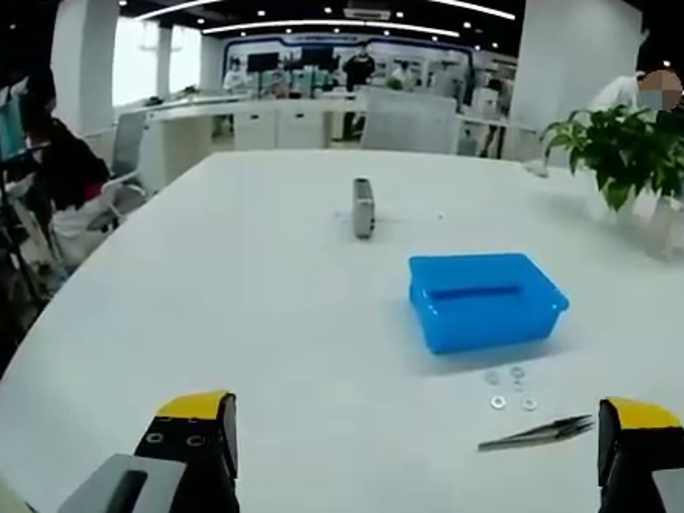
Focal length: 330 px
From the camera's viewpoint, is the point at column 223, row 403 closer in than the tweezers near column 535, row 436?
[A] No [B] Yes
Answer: B
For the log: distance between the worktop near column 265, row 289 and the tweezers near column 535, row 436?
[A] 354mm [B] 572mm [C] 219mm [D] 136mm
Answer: A
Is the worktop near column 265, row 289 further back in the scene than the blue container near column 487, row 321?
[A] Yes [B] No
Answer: A
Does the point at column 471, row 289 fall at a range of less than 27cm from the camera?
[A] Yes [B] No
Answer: B
